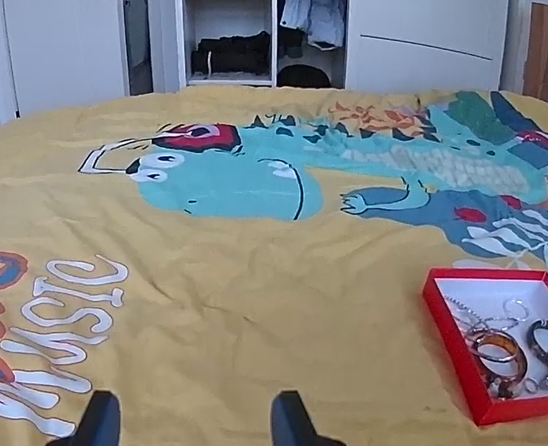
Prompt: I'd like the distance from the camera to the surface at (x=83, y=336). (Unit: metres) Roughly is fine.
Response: 0.42 m

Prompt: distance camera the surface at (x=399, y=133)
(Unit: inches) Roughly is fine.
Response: 43 in

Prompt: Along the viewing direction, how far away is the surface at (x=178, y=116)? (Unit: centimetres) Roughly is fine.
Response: 114 cm

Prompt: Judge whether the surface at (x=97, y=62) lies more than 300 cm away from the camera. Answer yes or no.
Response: no

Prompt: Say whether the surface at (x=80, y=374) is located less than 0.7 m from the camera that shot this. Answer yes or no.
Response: yes

